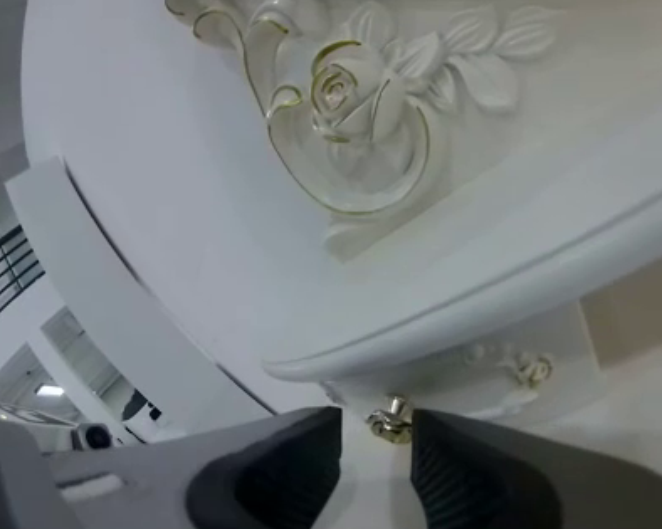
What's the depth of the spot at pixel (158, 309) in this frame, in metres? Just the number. 0.81
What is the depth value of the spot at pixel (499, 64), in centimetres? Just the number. 10
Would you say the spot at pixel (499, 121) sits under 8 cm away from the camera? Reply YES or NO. NO
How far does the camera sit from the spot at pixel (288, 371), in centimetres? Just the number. 12
